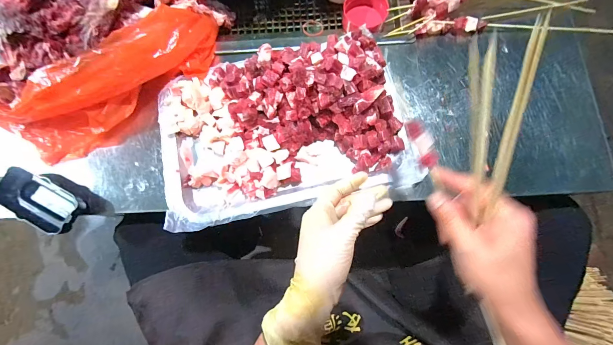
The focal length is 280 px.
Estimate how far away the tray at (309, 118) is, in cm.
34.5
